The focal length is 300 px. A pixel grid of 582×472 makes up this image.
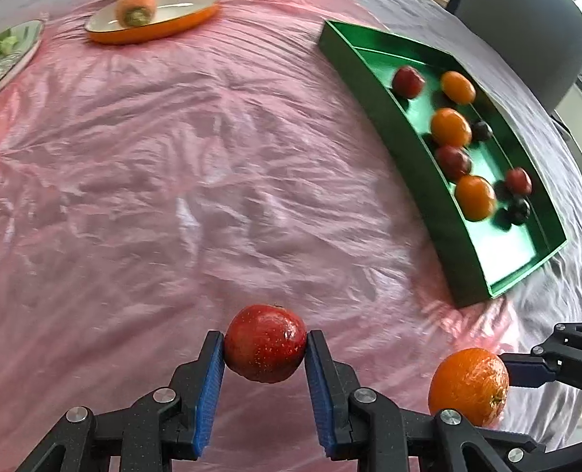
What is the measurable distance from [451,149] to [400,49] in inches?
7.64

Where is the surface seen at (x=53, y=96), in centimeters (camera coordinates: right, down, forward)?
(-20.6, -13.4, 17.9)

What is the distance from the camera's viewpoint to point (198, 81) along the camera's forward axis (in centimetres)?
21.0

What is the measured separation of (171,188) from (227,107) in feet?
0.264

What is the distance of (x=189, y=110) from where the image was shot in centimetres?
19.7

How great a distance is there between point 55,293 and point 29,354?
0.041 metres

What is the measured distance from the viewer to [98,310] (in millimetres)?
132

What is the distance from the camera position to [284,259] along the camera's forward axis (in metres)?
0.167

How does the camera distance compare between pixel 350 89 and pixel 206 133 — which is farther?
pixel 350 89

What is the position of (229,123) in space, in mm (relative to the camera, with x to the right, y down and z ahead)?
(-42, -82, 199)

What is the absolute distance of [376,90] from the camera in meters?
0.222

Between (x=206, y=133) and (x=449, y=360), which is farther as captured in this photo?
(x=206, y=133)

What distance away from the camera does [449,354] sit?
16.7 cm

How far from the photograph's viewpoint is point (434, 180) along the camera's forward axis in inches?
7.55

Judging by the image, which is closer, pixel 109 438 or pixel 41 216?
pixel 109 438

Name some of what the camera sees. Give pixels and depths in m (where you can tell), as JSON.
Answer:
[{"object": "red fruit", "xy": [265, 344], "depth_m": 0.101}, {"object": "green tray", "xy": [384, 96], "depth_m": 0.216}, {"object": "pink plastic sheet", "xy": [116, 189], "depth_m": 0.164}, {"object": "carrot", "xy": [135, 1]}, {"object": "plate", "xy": [28, 41]}, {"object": "orange-rimmed dish", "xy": [164, 25], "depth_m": 0.232}]

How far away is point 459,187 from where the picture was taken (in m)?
0.205

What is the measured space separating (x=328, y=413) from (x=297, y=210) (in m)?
0.128
